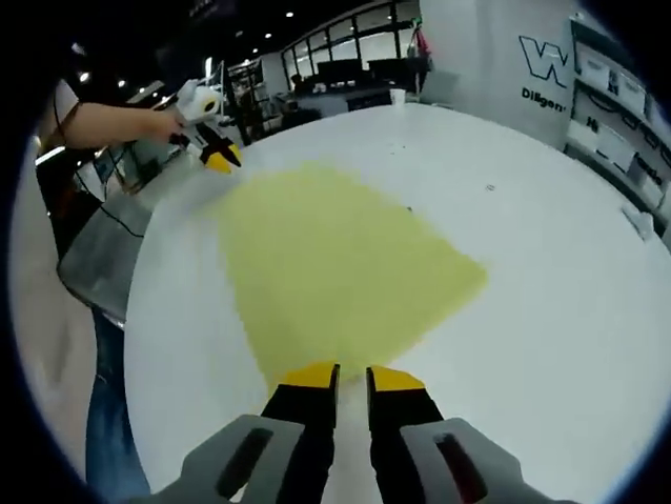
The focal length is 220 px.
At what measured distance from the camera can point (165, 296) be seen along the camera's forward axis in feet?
0.78

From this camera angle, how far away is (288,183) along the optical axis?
14.53 inches

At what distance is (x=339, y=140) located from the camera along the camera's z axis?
0.51 metres

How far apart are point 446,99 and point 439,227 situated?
7.200 ft

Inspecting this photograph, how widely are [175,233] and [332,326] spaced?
379 millimetres

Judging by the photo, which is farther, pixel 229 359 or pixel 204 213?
pixel 204 213

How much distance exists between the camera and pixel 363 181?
330 mm

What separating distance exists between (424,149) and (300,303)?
393mm

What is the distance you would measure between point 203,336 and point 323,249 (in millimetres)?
157

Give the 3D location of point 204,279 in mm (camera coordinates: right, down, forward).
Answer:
(-165, 32, 244)

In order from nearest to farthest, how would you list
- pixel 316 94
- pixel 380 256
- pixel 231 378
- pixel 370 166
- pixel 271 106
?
1. pixel 231 378
2. pixel 380 256
3. pixel 370 166
4. pixel 316 94
5. pixel 271 106

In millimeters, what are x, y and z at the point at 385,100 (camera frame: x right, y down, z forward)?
(506, -1639, 1954)

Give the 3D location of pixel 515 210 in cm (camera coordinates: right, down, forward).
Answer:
(24.9, -6.2, 23.2)

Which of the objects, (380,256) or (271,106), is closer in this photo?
(380,256)

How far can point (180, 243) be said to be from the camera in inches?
12.68

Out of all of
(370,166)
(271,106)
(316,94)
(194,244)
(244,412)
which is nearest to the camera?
(244,412)

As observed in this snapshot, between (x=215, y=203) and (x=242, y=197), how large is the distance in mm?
75

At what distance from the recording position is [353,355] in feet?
0.50

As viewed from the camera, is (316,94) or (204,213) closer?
(204,213)

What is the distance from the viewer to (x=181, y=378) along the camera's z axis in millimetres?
154

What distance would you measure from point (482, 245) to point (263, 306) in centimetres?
23.3

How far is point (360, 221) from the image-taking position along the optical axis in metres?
0.26

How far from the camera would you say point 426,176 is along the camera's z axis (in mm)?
319
